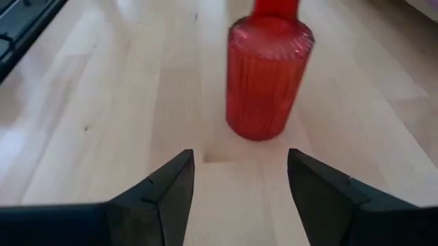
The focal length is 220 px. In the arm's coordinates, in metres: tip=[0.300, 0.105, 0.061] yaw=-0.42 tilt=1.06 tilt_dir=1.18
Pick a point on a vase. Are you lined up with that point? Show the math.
Vase: pixel (269, 75)
Spot straight below the gripper: (241, 209)
Offset right in the picture ≈ 0.023 m
Offset up in the picture ≈ 0.065 m
Picture right, in the arm's axes = (cos(yaw), sin(yaw)) = (cos(-0.42), sin(-0.42)) = (0.913, -0.408)
Picture up, in the arm's axes = (-sin(yaw), cos(yaw)) = (0.408, 0.913)
Move = offset right × picture right + offset up × picture up = 0.023 × (0.913, -0.408) + 0.065 × (0.408, 0.913) = (0.048, 0.050) m
Target = tip + move = (0.300, 0.105) + (0.048, 0.050) = (0.348, 0.155) m
Distance to move = √(0.048² + 0.050²) = 0.069 m
Lined up (within 0.02 m)? 0.069 ≥ 0.02, so no
